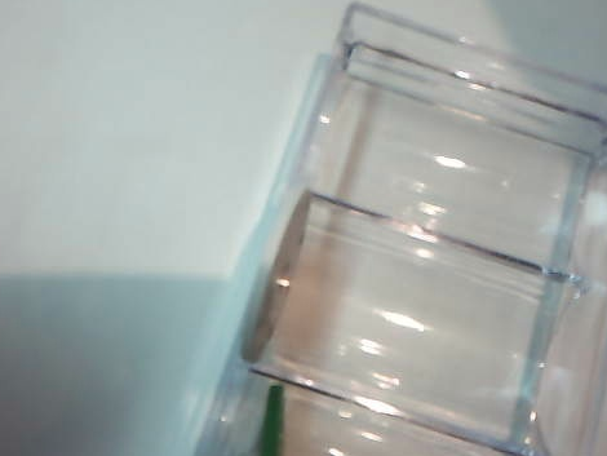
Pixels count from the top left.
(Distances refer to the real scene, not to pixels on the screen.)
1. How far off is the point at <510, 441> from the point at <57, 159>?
roughly 12.9 centimetres
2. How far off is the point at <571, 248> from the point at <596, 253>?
roughly 0.7 centimetres
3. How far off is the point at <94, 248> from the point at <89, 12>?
roughly 6.2 centimetres
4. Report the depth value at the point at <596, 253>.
roughly 14.9 centimetres
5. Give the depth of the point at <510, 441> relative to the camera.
roughly 13.8 centimetres
